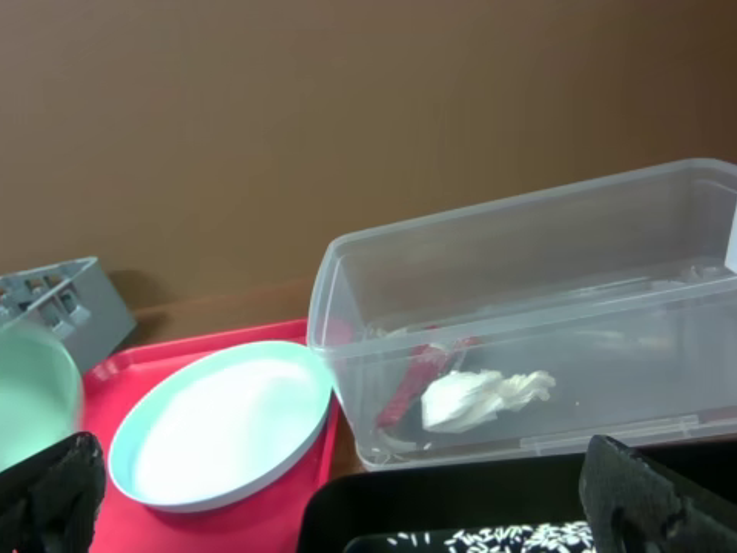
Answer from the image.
### which is deeper the surface at column 705, row 398 or the surface at column 555, row 131
Tell me briefly.
The surface at column 555, row 131 is the farther one.

### Which is the far one, the surface at column 684, row 42 or the surface at column 16, row 235? Tell me briefly.
I'd go with the surface at column 16, row 235.

### Camera-to-surface at column 19, row 194 range? Answer in mm. No need to be exact. Tell me briefly.
Around 618 mm.

### Distance of the surface at column 317, row 40 from the lens? Answer in mm. No need to be exact. Tell me briefly.
522 mm.

### I want to know how far the surface at column 423, row 186 is from the camera. Answer in mm. No need to be exact. Tell me briefly.
Maybe 585 mm.

### From the surface at column 555, row 131, how far is the surface at column 684, row 42? Answer in mm. No need to be exact. Tell me briefly.
~142 mm

### In the actual world, the surface at column 16, row 235 is how far from the surface at column 317, row 40? Answer in mm. No need to be exact. Tell me briefly.
It's about 481 mm.

